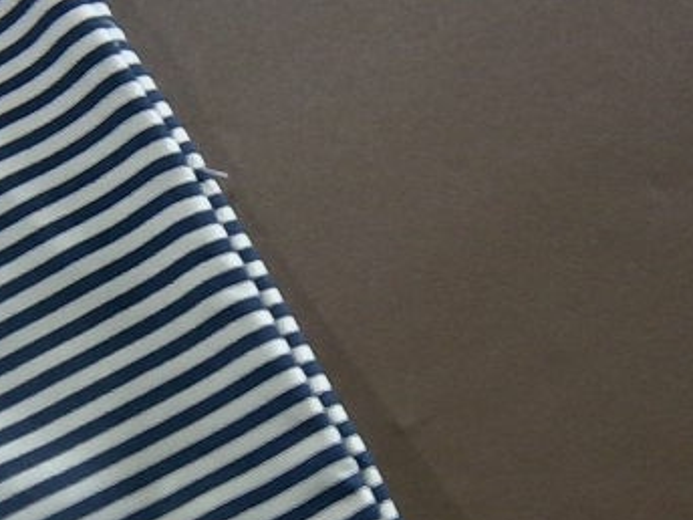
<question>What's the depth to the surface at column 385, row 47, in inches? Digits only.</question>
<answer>7.6</answer>
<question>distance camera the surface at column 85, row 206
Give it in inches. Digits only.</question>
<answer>7.3</answer>
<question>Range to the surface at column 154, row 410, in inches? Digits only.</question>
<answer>6.9</answer>
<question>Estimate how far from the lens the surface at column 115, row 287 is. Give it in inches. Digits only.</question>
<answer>7.1</answer>
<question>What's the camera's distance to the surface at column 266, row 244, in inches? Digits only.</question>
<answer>7.3</answer>
